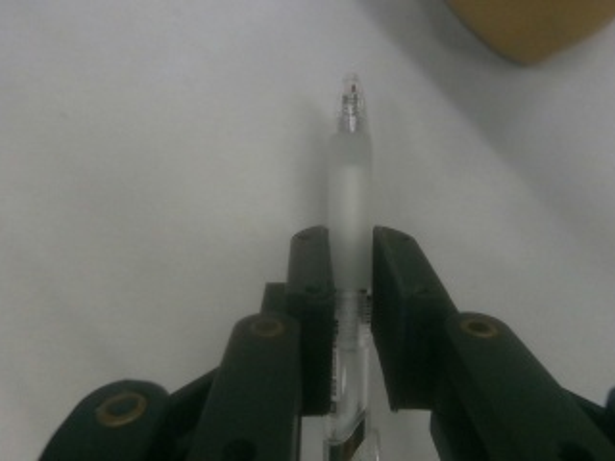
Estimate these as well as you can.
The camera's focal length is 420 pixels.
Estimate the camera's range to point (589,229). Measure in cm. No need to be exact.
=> 12cm
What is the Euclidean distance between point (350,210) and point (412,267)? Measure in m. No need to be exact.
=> 0.02m
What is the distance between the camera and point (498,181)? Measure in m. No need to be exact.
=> 0.13m
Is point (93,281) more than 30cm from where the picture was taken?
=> no
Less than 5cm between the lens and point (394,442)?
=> no
